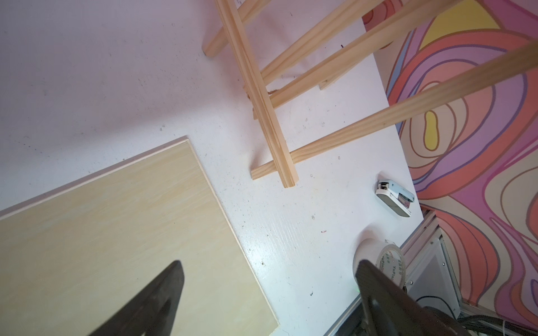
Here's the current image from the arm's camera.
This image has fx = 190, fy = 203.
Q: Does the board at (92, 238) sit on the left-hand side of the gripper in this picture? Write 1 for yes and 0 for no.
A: 1
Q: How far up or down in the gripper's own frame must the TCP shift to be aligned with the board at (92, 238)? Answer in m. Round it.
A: 0.07 down
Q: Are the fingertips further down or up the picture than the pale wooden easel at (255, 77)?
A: down
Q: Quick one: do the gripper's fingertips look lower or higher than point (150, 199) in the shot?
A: lower
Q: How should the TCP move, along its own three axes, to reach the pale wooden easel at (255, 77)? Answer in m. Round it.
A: 0.02 left / 0.08 up / 0.17 forward
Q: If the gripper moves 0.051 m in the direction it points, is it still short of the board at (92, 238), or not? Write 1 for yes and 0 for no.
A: 1
